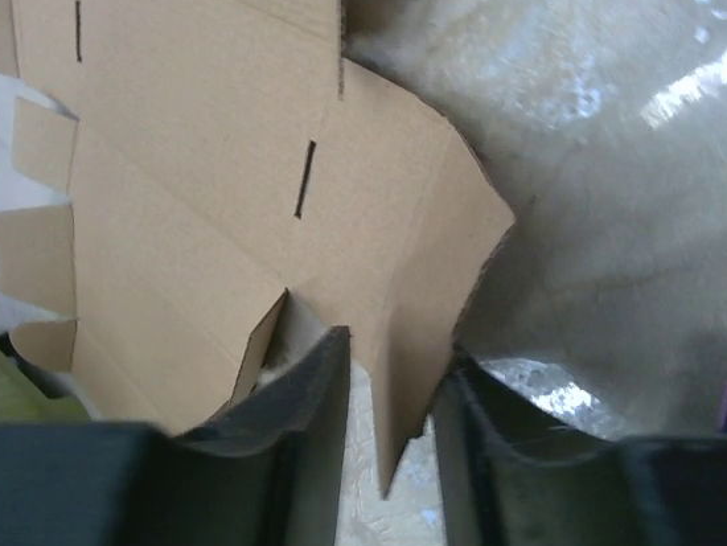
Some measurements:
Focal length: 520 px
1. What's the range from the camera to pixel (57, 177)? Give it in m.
I'd estimate 0.315 meters.
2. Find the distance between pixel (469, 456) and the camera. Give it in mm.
About 68 millimeters from the camera.
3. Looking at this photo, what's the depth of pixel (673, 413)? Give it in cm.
Approximately 12.3 centimeters.
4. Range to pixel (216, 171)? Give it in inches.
Somewhere near 8.5 inches.
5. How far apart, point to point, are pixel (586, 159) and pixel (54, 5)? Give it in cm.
It comes to 28.1 centimeters.
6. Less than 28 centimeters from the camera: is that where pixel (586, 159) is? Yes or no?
Yes.
